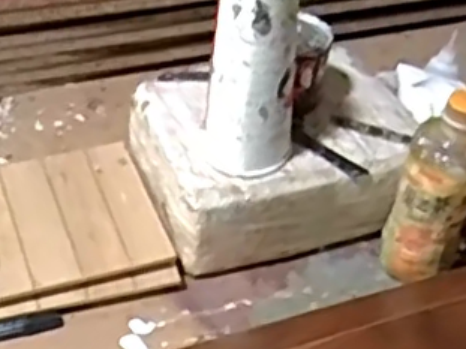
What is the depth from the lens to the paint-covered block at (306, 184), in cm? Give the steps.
Edge pixels: (139, 170), (416, 126)
Actual span parallel to the image plane ~ 28.1 cm
Span in the image = sqrt((416 - 139)**2 + (170 - 126)**2) = 280 px
Focal length ~ 840 px
Depth = focal length * actual span / span in the image = 840 * 28.1 / 280 = 84.3 cm
